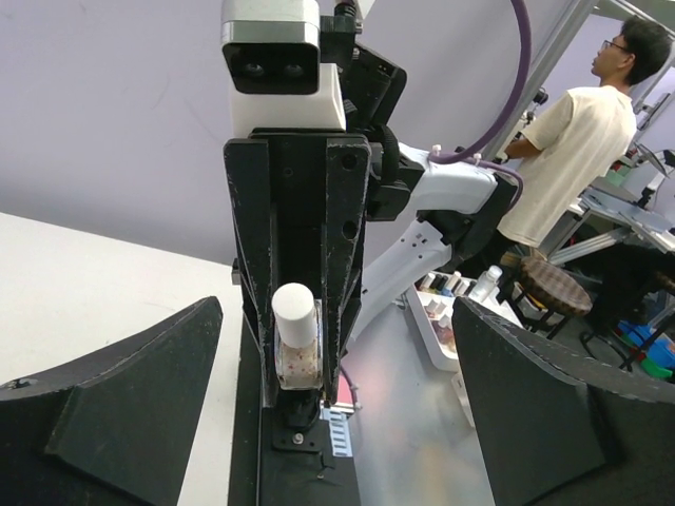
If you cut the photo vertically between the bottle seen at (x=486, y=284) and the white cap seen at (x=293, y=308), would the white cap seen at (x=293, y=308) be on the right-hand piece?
No.
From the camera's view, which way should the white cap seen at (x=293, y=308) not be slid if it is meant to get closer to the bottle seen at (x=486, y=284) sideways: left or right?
Left.
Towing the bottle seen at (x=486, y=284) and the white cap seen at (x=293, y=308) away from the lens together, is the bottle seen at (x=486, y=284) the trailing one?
No.
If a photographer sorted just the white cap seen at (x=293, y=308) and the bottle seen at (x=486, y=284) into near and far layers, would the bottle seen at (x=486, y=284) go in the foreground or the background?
The background.
